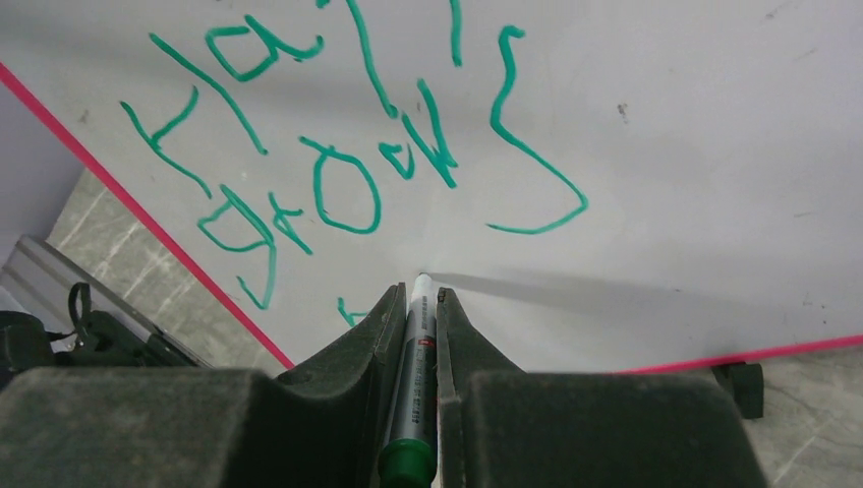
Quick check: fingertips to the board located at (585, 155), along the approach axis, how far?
4.3 centimetres
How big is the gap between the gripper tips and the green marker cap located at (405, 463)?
7.6 centimetres
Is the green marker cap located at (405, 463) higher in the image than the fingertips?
No
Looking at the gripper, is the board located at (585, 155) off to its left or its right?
Right
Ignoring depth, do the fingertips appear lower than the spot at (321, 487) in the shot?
No
